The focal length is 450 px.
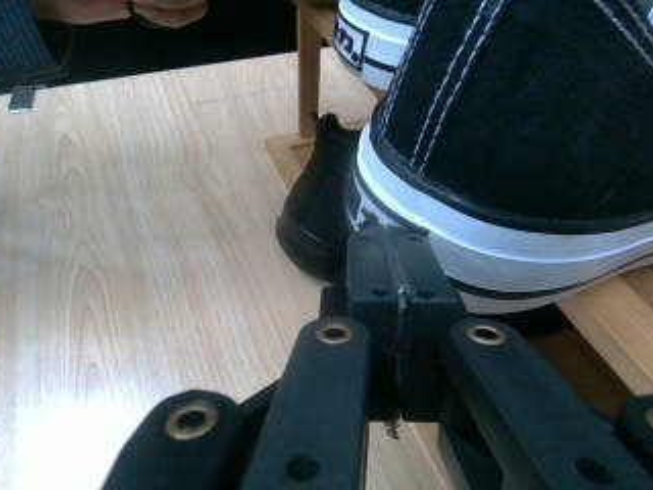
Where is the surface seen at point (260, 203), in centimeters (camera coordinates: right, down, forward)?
(-6.1, -3.9, 41.7)

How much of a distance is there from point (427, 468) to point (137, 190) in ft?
1.110

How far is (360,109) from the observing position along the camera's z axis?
523mm

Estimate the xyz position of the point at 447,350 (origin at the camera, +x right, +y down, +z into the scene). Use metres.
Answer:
(0.021, 0.018, 0.075)

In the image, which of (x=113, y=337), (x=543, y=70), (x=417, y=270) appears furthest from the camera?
(x=113, y=337)

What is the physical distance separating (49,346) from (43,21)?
0.211 meters

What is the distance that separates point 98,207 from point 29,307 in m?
0.106

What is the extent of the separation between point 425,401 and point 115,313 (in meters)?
0.311

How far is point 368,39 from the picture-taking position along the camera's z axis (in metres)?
0.186

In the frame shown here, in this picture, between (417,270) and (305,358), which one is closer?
(305,358)

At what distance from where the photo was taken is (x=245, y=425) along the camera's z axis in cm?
6.1

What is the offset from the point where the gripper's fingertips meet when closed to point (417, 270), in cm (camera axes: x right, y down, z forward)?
(0.7, -0.1, -2.0)

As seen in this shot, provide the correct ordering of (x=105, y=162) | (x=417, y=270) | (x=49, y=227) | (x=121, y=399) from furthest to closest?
(x=105, y=162)
(x=49, y=227)
(x=121, y=399)
(x=417, y=270)

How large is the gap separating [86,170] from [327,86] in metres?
0.288

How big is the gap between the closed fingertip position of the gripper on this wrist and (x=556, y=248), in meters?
0.066

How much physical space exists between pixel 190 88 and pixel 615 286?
19.85 inches

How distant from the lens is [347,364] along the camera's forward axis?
0.221 ft

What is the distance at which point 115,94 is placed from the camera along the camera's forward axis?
513mm

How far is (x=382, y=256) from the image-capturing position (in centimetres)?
10.2

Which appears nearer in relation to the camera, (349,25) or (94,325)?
(349,25)

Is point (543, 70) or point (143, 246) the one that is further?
point (143, 246)

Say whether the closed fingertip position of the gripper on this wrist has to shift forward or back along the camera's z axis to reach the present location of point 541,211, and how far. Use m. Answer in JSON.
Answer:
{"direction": "forward", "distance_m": 0.026}

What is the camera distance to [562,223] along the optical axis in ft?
0.451

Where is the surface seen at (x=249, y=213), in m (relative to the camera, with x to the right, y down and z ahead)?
(-0.069, -0.029, 0.408)

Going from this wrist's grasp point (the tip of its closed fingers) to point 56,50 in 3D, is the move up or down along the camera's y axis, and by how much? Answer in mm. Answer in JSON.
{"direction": "up", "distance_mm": 114}

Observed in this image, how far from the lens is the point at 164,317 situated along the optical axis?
337 mm

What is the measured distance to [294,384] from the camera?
0.207ft
